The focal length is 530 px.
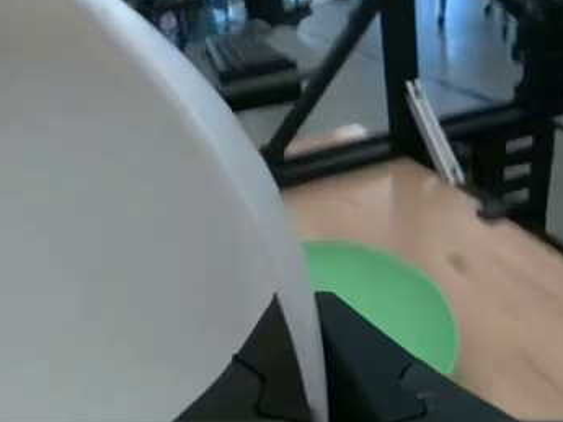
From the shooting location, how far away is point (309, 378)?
71mm

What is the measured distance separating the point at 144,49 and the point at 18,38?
2.13 inches

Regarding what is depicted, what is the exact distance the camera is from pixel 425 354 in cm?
38.5

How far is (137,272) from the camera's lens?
121 millimetres

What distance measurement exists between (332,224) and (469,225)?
0.15 meters

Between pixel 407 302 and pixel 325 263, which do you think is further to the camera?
pixel 325 263

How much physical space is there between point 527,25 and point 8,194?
0.84 meters

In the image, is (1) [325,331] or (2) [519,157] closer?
(1) [325,331]

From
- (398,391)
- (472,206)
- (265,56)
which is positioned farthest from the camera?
(265,56)

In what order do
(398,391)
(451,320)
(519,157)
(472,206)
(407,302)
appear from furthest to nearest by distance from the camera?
(519,157) > (472,206) > (407,302) > (451,320) > (398,391)

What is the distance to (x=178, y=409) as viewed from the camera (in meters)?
0.12

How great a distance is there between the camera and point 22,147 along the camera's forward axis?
0.398ft

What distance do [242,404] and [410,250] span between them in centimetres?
50.7

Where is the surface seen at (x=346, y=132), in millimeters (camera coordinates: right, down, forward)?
(106, -128, 879)

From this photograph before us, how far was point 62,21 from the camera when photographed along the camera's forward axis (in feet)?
0.34

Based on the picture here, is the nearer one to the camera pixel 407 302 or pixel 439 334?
pixel 439 334

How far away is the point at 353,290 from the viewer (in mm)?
473

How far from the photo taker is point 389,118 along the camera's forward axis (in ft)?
2.49

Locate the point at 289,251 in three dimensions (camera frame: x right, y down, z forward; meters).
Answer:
(0.001, 0.006, 0.079)

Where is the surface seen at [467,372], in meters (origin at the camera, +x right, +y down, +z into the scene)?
(0.136, 0.119, 0.389)

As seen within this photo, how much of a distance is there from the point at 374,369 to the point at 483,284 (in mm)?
445

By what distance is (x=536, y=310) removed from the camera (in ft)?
1.44

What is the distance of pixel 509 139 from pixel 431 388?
2.702 feet
